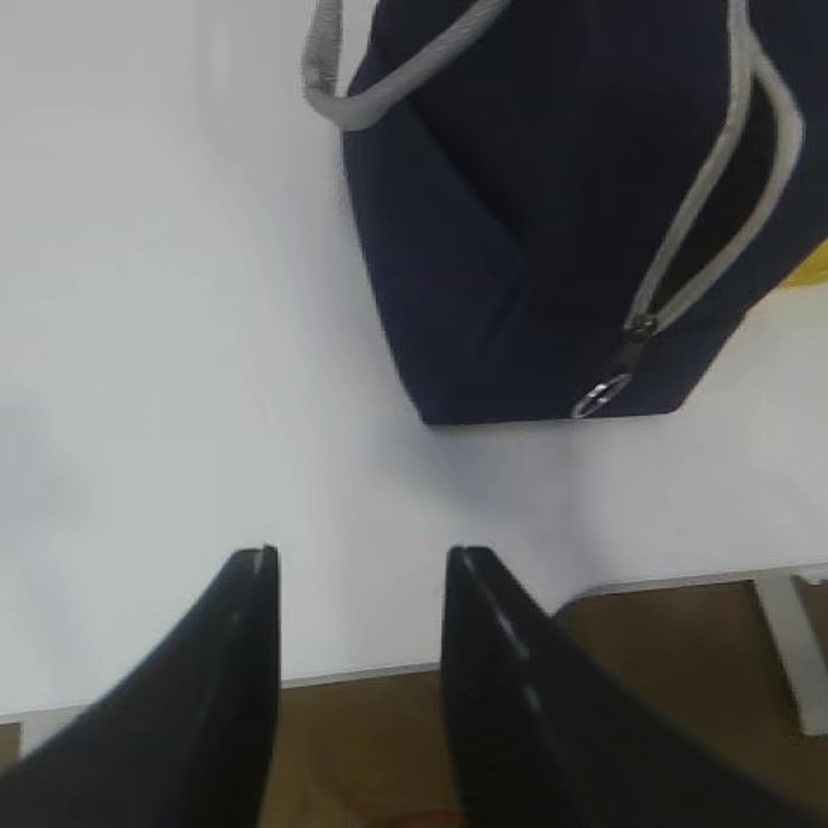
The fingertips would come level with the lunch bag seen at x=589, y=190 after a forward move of 20.3 cm.
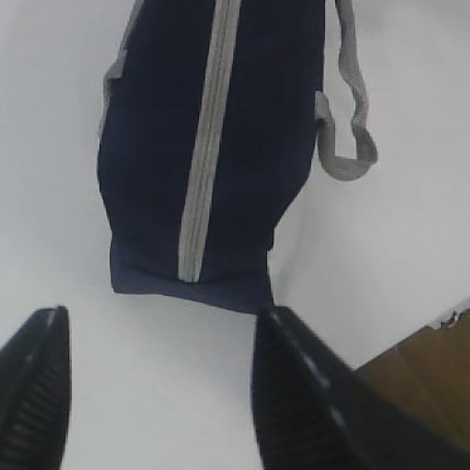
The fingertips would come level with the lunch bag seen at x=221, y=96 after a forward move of 24.8 cm.
